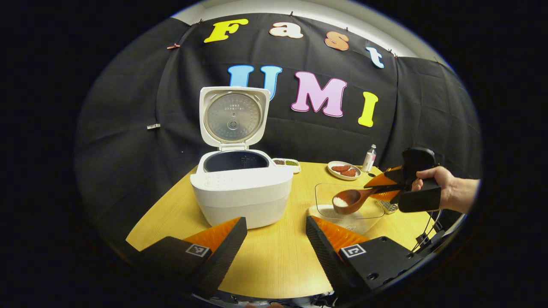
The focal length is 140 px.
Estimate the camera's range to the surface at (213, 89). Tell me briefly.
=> The surface at (213, 89) is at a depth of 0.36 m.
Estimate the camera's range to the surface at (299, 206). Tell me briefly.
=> The surface at (299, 206) is at a depth of 0.44 m.
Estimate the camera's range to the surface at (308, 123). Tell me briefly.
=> The surface at (308, 123) is at a depth of 0.80 m.
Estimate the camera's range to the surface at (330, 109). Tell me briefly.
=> The surface at (330, 109) is at a depth of 0.76 m.
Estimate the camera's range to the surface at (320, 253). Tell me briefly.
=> The surface at (320, 253) is at a depth of 0.08 m.
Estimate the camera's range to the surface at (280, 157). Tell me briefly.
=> The surface at (280, 157) is at a depth of 0.88 m.
